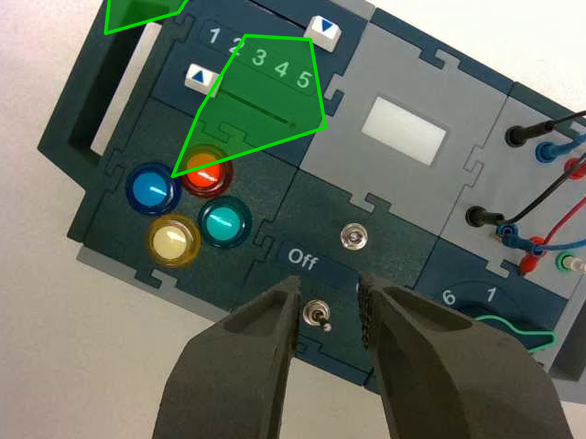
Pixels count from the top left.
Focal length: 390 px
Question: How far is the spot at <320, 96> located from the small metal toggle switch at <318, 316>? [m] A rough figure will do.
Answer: It's about 0.14m.

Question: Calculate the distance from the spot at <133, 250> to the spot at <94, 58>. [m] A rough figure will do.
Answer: I'd say 0.12m.

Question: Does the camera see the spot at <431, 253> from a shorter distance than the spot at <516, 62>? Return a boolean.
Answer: True

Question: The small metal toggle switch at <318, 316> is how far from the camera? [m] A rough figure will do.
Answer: Depth: 0.24m.

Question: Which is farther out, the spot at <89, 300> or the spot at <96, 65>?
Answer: The spot at <89, 300> is the farther one.

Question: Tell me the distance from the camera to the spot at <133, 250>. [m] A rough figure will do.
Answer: 0.24m.

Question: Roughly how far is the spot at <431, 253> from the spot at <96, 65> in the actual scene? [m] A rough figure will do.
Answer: Roughly 0.23m.

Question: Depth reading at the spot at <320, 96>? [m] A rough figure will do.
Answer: 0.24m, roughly.

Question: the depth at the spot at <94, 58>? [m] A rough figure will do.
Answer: Depth: 0.23m.

